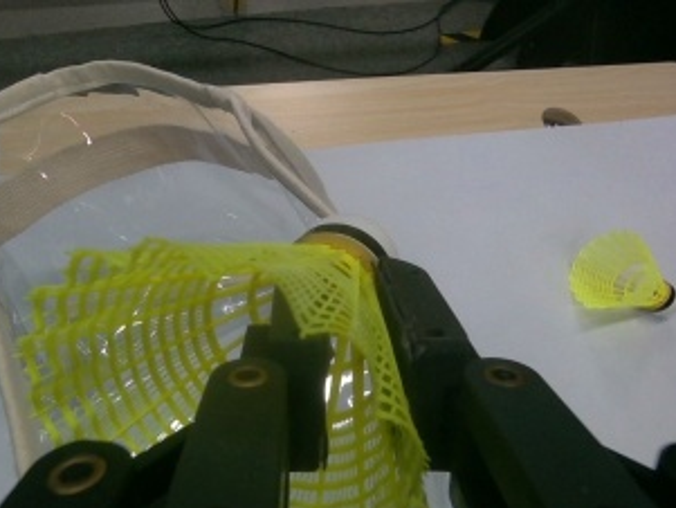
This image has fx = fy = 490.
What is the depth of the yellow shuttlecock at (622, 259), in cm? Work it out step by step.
Physical size: about 5.9 cm
Edges: (621, 305), (624, 229)
Size in the image = sqrt((624 - 621)^2 + (305 - 229)^2) = 76 px
Depth = focal length * physical size / size in the image = 490 * 5.9 / 76 = 38.0 cm
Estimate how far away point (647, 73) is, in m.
0.599
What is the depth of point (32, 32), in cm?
134.3
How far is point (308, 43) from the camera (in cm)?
150.7
